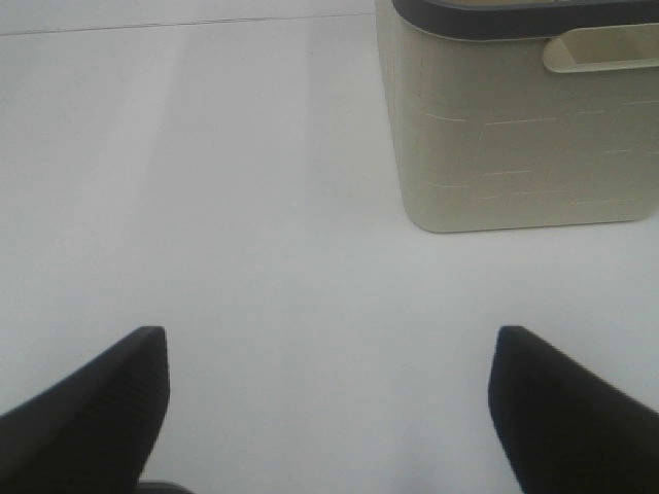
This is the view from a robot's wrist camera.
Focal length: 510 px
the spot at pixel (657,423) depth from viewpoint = 8.0 cm
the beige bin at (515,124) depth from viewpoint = 32.8 cm
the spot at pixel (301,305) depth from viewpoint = 38.5 cm
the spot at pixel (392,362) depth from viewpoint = 35.4 cm
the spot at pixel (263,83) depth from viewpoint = 56.1 cm
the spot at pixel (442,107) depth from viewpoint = 32.2 cm
